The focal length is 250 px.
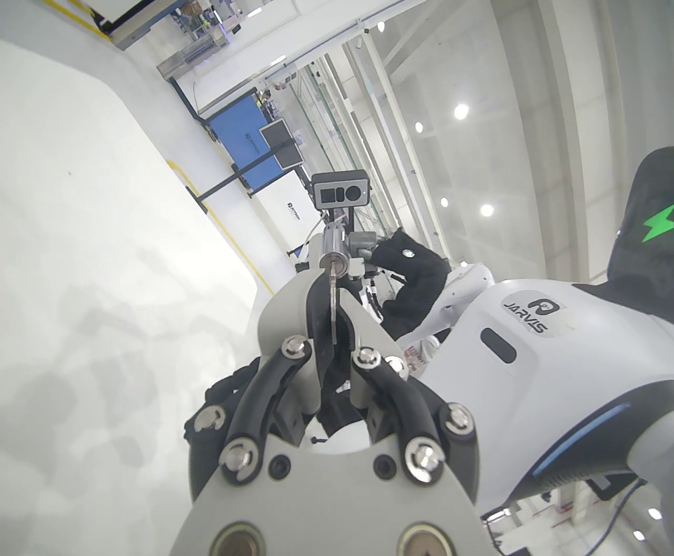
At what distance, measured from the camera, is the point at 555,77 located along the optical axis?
2906mm

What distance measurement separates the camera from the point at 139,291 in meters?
0.332

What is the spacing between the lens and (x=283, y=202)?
4.577 meters

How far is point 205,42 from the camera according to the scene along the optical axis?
11.022 ft

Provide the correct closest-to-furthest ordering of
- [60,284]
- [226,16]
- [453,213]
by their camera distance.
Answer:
[60,284] → [226,16] → [453,213]

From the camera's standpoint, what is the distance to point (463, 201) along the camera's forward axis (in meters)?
5.023

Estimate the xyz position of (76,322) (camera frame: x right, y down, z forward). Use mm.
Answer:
(-256, 33, 235)

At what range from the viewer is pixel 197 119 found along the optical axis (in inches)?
152.22

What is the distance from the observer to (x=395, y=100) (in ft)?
14.803

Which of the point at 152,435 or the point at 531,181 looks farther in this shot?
the point at 531,181

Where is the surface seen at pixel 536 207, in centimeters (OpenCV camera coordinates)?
(341.3, -137.4, 404.3)

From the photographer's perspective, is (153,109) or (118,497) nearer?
(118,497)

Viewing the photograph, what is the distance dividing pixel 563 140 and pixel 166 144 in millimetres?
5064

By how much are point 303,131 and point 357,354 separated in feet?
19.725

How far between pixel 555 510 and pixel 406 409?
754.8cm

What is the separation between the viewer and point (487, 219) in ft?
15.950

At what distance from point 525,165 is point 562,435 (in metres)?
4.941
